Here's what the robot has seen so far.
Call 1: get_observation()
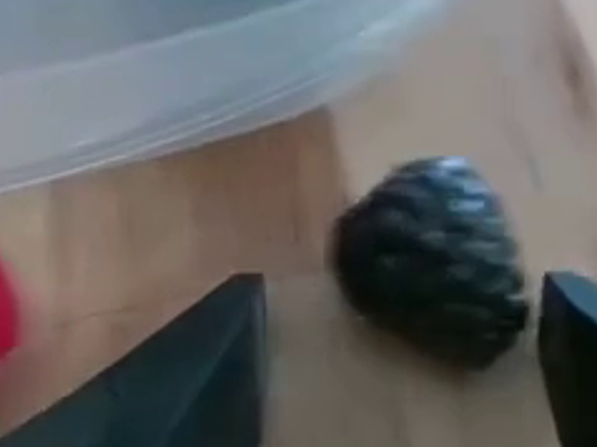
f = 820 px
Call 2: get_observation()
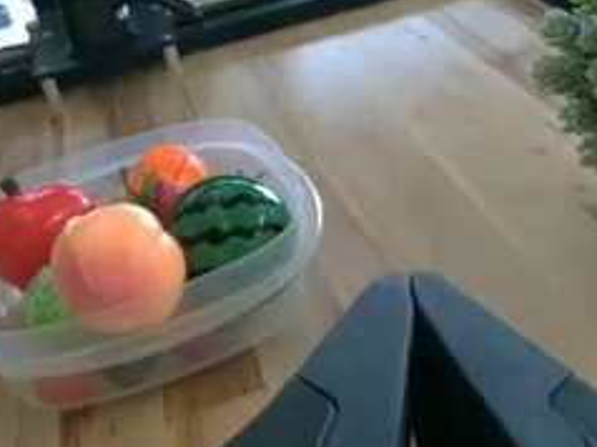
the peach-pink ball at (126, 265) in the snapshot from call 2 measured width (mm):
51
